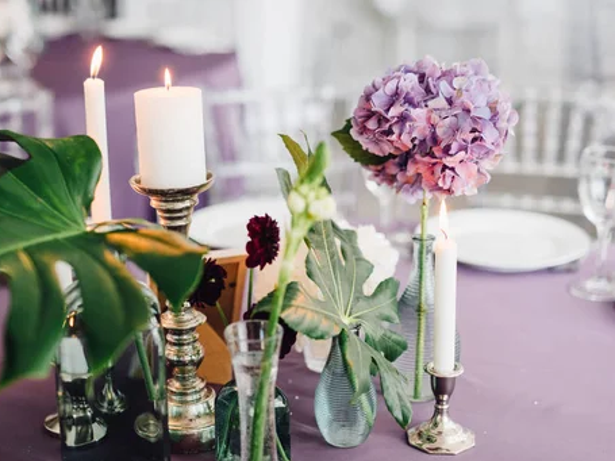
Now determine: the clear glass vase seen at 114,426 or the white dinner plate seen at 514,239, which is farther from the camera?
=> white dinner plate
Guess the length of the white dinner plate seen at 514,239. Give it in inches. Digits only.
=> 9.7
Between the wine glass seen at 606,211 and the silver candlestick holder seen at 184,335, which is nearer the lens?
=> silver candlestick holder
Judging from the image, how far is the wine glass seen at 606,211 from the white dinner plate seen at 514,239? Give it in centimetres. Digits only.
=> 23.7
